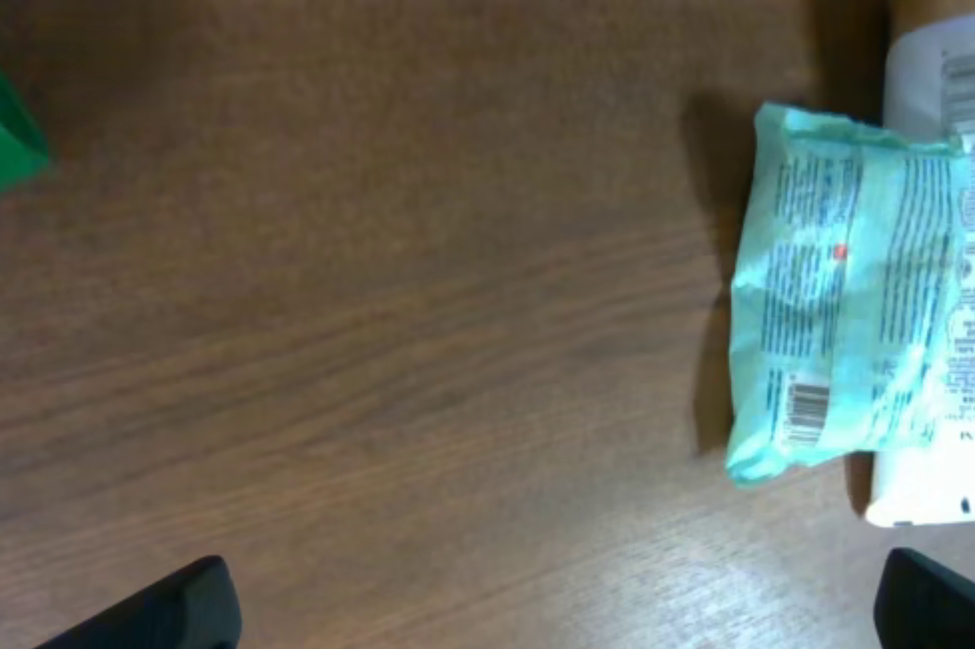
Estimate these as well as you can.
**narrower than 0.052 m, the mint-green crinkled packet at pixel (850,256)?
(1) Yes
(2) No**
2

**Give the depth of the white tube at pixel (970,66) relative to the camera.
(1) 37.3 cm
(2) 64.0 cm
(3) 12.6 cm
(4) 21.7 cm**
4

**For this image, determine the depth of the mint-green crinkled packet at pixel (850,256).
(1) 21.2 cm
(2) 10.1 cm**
1

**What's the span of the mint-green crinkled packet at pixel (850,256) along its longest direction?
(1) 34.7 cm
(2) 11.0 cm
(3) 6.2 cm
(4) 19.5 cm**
2

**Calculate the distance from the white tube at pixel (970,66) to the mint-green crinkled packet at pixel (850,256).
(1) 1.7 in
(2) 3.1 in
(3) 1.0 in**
2

